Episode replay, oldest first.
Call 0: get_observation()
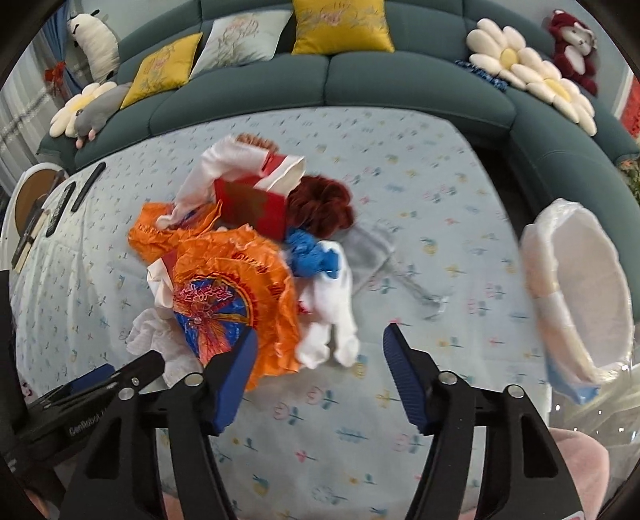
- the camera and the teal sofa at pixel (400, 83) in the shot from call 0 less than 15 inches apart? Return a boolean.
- false
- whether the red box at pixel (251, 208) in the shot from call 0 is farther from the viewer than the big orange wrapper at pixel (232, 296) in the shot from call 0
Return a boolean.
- true
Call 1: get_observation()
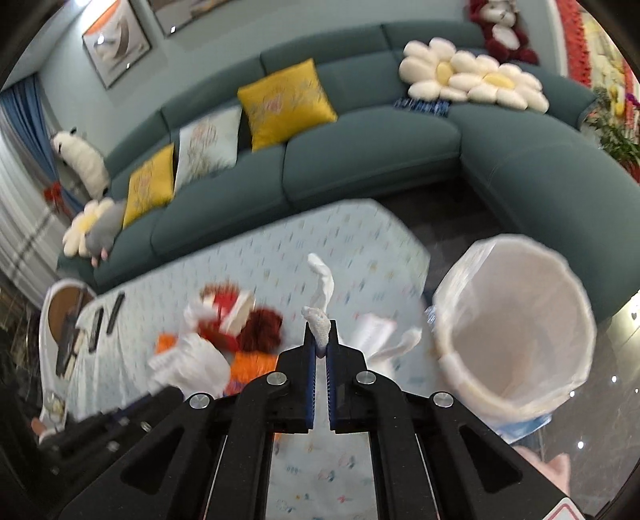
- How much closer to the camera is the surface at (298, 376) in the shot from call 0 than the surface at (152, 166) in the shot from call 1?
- 38.6 inches
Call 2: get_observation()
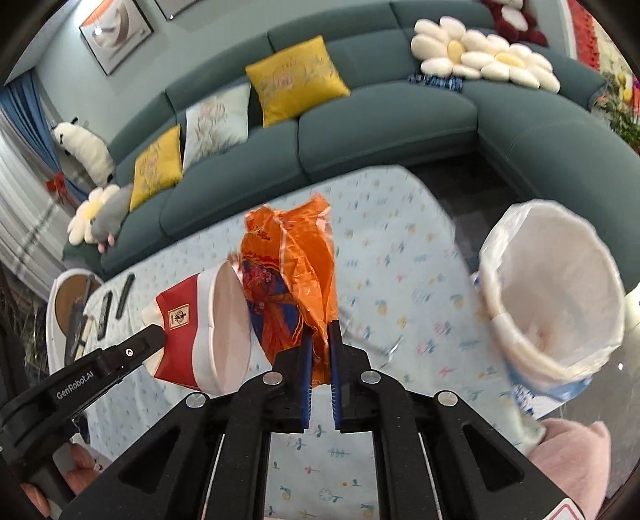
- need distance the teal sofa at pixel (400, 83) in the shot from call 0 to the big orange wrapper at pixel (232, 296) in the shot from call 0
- 32.3 inches
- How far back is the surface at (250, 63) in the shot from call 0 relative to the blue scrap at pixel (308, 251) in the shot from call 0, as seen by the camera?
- 21.5 inches
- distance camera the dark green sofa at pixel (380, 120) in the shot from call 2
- 29.4 inches
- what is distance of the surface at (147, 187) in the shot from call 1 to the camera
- 44.8 inches
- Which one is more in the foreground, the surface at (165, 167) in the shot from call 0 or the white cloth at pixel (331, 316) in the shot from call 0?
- the white cloth at pixel (331, 316) in the shot from call 0
